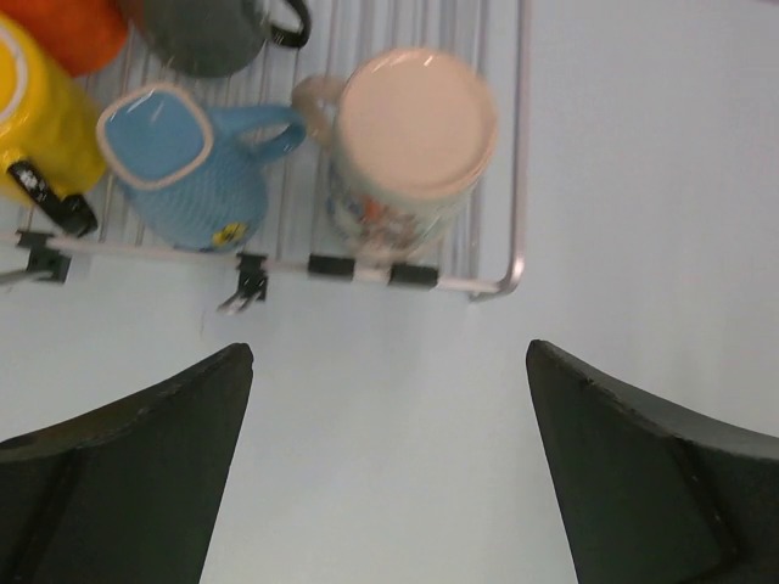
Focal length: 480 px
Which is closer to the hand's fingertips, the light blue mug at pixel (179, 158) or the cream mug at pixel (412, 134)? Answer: cream mug
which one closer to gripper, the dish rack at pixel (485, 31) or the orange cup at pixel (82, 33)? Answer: orange cup
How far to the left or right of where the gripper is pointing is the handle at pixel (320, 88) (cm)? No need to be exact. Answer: left 4
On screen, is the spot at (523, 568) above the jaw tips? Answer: no
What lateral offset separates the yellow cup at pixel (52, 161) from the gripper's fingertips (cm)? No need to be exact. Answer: left 20
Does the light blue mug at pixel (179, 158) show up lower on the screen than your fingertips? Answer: no
